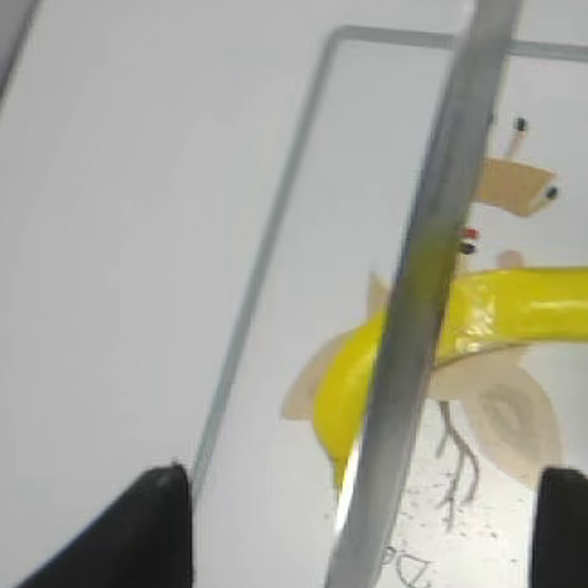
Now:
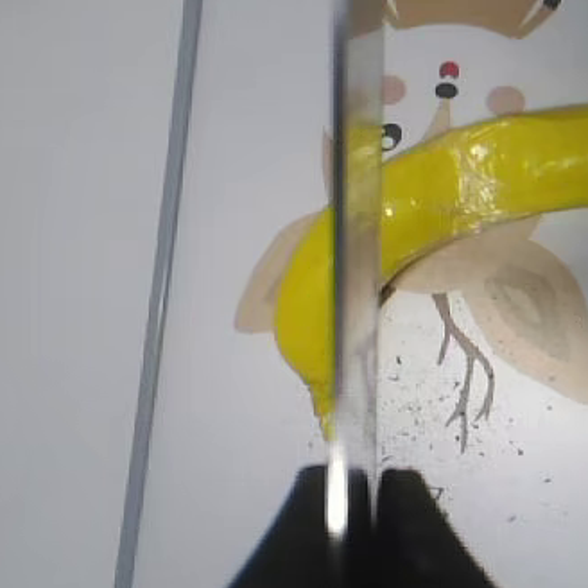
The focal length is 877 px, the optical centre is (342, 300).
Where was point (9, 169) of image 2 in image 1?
[125, 272]
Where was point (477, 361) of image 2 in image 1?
[467, 457]
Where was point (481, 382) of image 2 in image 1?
[468, 475]
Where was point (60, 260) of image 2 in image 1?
[150, 346]
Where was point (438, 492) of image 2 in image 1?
[424, 564]
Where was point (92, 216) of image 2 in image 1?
[182, 314]
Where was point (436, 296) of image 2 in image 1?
[441, 403]
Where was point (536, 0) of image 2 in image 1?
[539, 193]
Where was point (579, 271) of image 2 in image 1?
[553, 393]
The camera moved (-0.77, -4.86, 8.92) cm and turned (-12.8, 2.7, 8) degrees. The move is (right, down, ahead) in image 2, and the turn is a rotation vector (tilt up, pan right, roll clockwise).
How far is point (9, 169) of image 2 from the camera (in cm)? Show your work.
In image 1: (125, 272)
Lens distortion: small
Without the rotation = (125, 272) rotated by (12.8, -2.7, -8) degrees = (58, 105)
Parallax in y = 105 − 169 = -64 px
Pixels from centre = 105 − 300 = -195 px
Depth = (focal length × move down − pixels from centre × move ahead) ÷ parallax = (877 × (-4.86) − (-195) × 8.92) ÷ (-64) = (-4262.22 − (-1739.4)) ÷ (-64) = -2522.82 ÷ (-64) = 39.4 cm
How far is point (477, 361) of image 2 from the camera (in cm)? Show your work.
In image 1: (467, 457)
Lens distortion: small
Without the rotation = (467, 457) rotated by (12.8, -2.7, -8) degrees = (430, 244)
Parallax in y = 244 − 361 = -117 px
Pixels from centre = 244 − 300 = -56 px
Depth = (focal length × move down − pixels from centre × move ahead) ÷ parallax = (877 × (-4.86) − (-56) × 8.92) ÷ (-117) = (-4262.22 − (-499.52)) ÷ (-117) = -3762.7 ÷ (-117) = 32.2 cm
